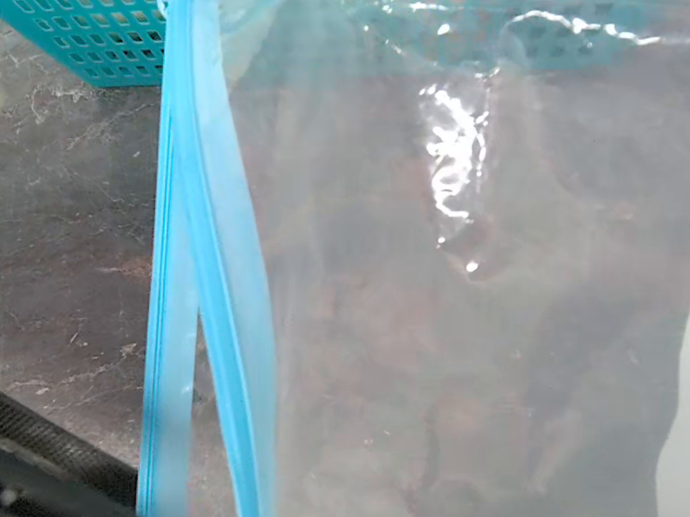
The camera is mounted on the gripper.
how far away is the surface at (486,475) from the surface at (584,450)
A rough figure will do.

About 4 cm.

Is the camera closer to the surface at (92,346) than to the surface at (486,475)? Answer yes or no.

No.

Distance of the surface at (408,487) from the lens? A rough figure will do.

About 22 cm.

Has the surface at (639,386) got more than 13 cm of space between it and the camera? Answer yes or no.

Yes.

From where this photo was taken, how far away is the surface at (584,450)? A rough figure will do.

About 22 cm.

